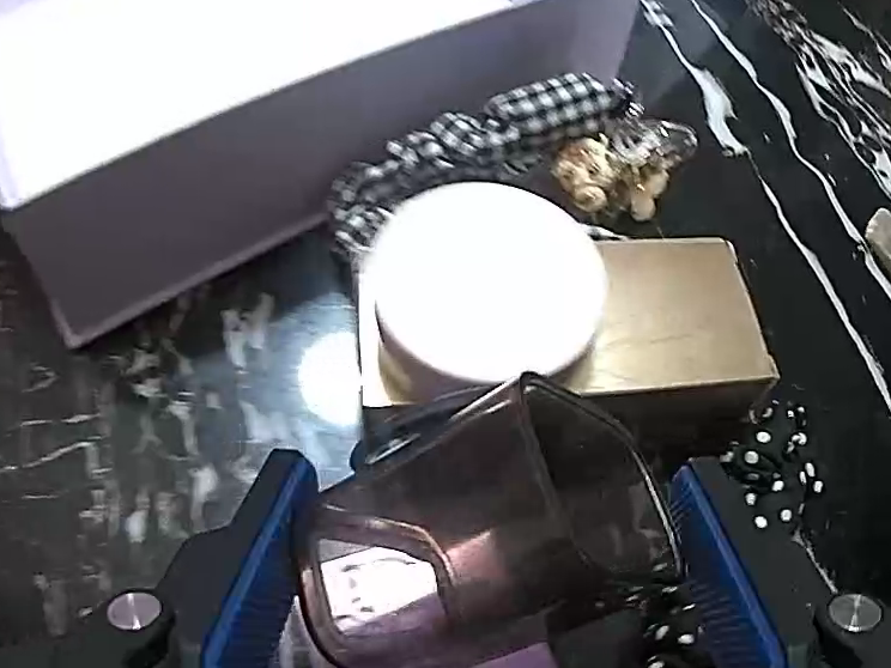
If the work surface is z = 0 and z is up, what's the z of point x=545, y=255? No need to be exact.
6 centimetres.
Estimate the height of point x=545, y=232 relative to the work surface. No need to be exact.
6 centimetres.
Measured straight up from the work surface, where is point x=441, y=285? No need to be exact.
6 centimetres.
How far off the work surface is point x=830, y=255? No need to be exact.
0 centimetres.
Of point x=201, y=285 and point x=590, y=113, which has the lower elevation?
Point x=201, y=285.
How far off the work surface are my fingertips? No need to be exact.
6 centimetres.
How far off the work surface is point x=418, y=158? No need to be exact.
3 centimetres.
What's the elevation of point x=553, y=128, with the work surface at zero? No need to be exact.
4 centimetres.
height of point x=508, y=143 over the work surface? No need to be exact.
4 centimetres.
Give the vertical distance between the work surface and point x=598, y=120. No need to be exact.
4 centimetres.
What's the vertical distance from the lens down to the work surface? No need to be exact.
18 centimetres.
